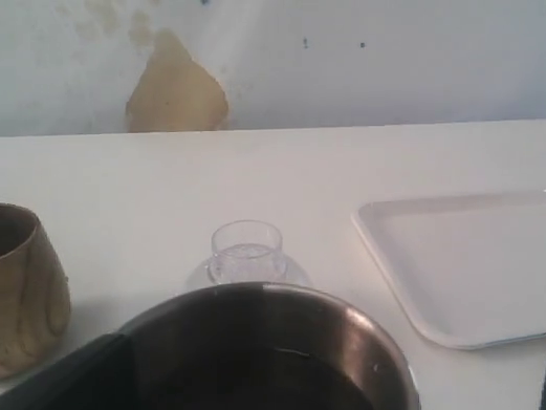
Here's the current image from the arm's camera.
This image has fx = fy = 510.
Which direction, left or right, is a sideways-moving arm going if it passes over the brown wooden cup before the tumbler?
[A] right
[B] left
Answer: A
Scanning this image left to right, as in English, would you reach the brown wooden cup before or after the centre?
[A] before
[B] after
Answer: A
